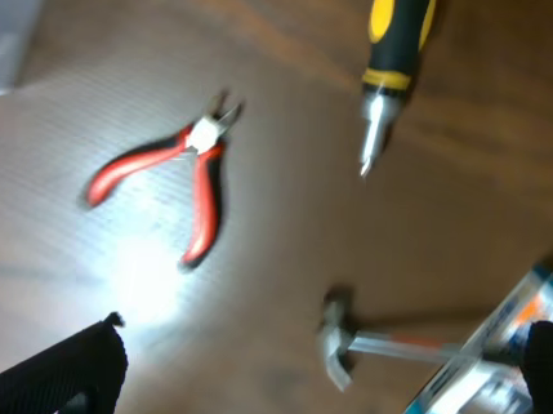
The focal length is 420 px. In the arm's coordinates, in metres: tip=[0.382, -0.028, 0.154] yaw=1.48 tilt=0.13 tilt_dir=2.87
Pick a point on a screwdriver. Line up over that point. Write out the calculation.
Screwdriver: pixel (407, 30)
Spot straight below the gripper: (315, 178)
Error right in the picture ≈ 0.045 m
Error up in the picture ≈ 0.081 m
Picture right, in the arm's axes = (cos(yaw), sin(yaw)) = (cos(1.48), sin(1.48)) = (0.091, 0.996)
Picture up, in the arm's axes = (-sin(yaw), cos(yaw)) = (-0.996, 0.091)
Move = error right × picture right + error up × picture up = 0.045 × (0.091, 0.996) + 0.081 × (-0.996, 0.091) = (-0.077, 0.052) m
Target = tip + move = (0.382, -0.028) + (-0.077, 0.052) = (0.305, 0.024) m
Length of the move = √((-0.077)² + 0.052²) = 0.093 m
Lined up before moving (within 0.02 m)? 0.093 ≥ 0.02, so no
